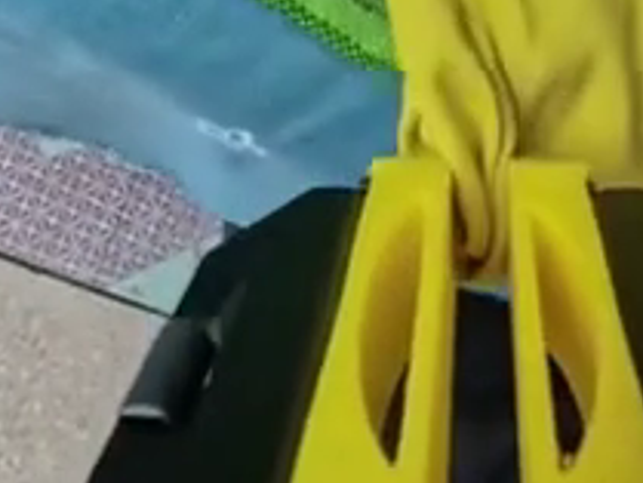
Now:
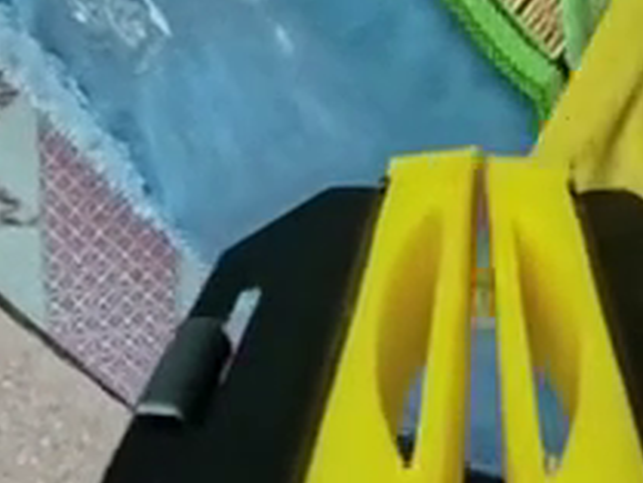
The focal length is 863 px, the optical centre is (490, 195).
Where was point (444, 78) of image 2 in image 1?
out of view
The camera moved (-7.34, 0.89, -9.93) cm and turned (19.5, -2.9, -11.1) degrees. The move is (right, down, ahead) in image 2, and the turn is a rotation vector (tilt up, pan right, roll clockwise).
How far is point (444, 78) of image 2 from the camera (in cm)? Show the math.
In image 1: out of view, so can't triangulate
Depth ≈ 28.0 cm
